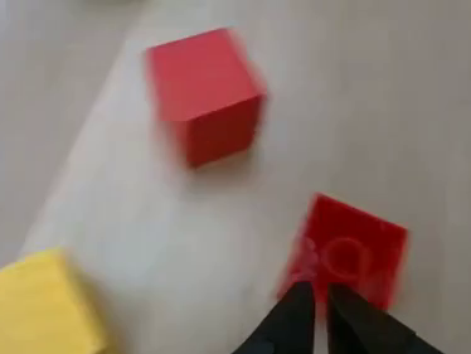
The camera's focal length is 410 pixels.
> If this photo were flipped top-to-bottom, on which side would the red block at 349,245 appear, right or left?
Right
> Suppose a straight sweep across the picture passes the plain red cube at 207,86 and then the red block at 349,245. Does it end on the right or left side?
Right
